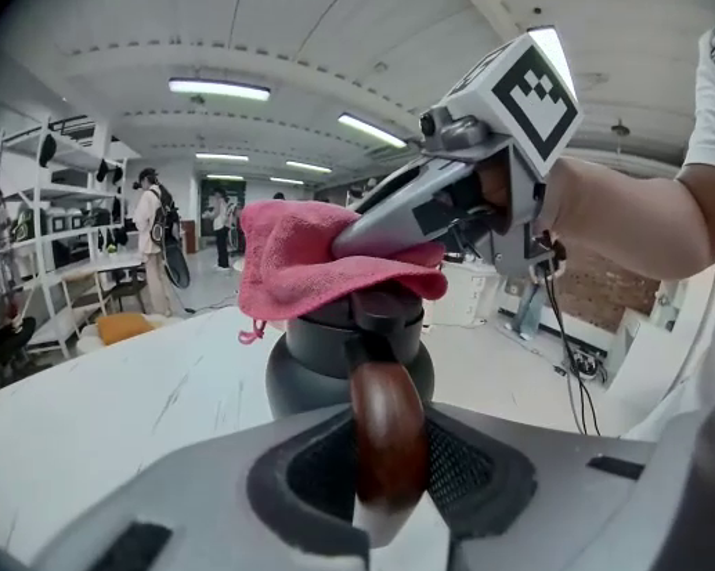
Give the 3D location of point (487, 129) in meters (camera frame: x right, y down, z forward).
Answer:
(0.073, -0.095, 0.094)

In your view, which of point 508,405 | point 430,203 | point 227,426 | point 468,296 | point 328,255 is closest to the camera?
point 430,203

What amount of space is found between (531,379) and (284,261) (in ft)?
7.35

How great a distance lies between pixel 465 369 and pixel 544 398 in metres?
0.74

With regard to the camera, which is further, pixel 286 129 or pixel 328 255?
pixel 286 129

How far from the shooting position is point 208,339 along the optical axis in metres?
0.42

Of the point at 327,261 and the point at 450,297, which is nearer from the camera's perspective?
the point at 327,261

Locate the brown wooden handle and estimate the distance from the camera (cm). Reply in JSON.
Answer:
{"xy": [386, 434], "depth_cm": 6.6}

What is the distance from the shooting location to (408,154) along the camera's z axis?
3857 millimetres

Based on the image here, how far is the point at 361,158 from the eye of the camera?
483.2 cm

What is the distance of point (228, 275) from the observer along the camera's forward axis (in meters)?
3.60

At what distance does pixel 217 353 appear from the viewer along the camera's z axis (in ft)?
1.25

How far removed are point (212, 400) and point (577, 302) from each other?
362.2 cm

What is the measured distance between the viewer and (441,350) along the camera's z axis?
1.91 meters

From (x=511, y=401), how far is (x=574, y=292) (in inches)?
83.81

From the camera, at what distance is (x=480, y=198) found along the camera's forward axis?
119mm

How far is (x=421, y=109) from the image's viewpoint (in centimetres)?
252.3

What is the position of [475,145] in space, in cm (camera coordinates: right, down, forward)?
(6.7, -8.5, 10.0)
